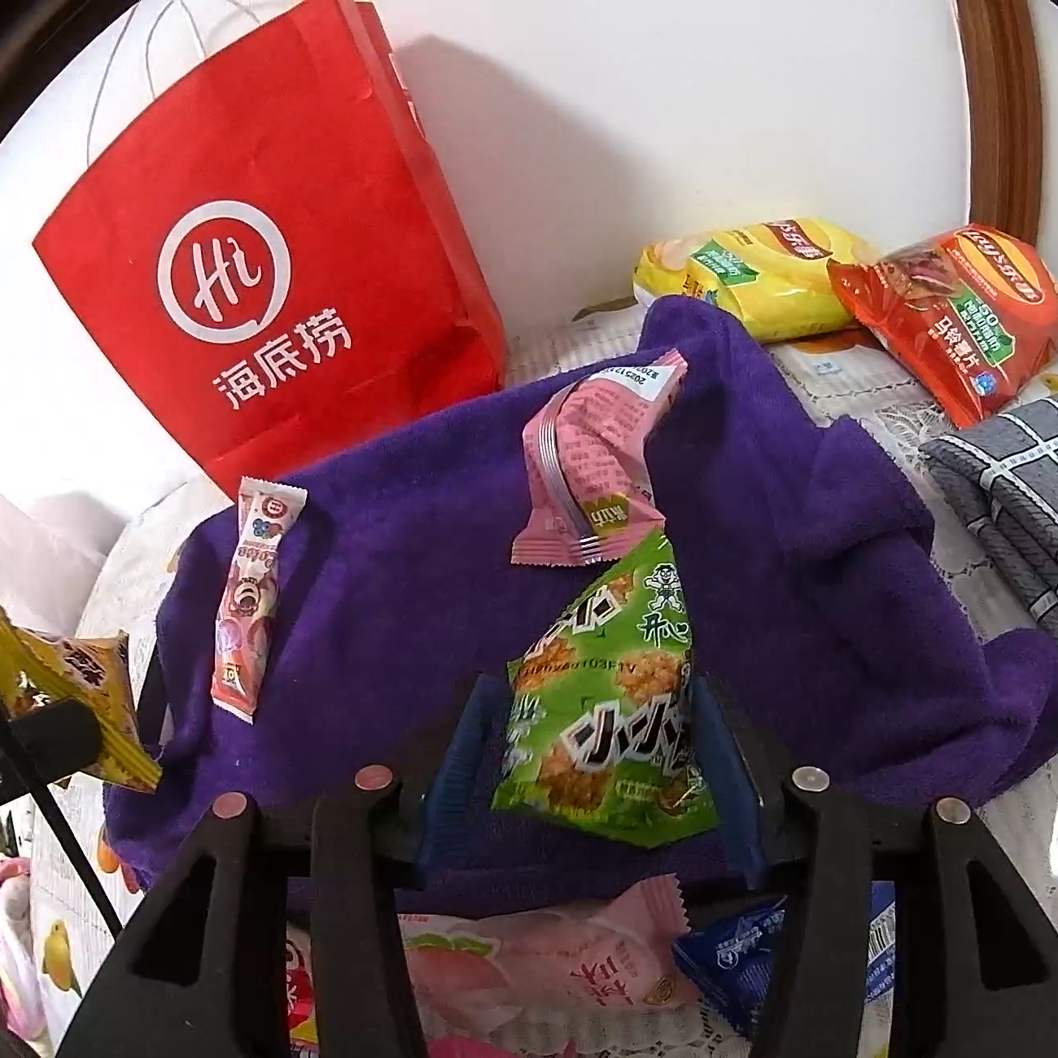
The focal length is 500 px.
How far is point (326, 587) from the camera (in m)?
0.220
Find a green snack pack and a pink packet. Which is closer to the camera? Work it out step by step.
Green snack pack: at (597, 736), depth ~ 10.1 cm
Pink packet: at (583, 446), depth ~ 15.9 cm
Depths: 10.1 < 15.9
Closer: green snack pack
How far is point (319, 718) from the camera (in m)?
0.175
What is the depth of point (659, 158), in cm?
27.2
